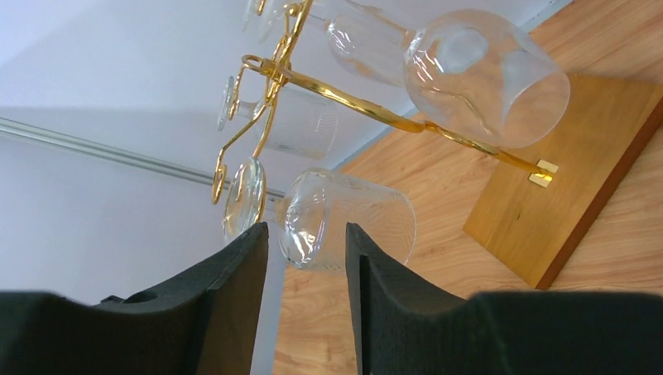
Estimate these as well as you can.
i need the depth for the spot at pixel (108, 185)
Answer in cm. 95.1 cm
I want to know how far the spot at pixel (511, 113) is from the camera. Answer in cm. 20.5 cm
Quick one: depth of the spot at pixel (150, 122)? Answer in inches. 32.7 in
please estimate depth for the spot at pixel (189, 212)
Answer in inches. 40.6 in
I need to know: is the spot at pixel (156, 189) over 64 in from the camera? Nope
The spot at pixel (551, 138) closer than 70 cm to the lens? Yep
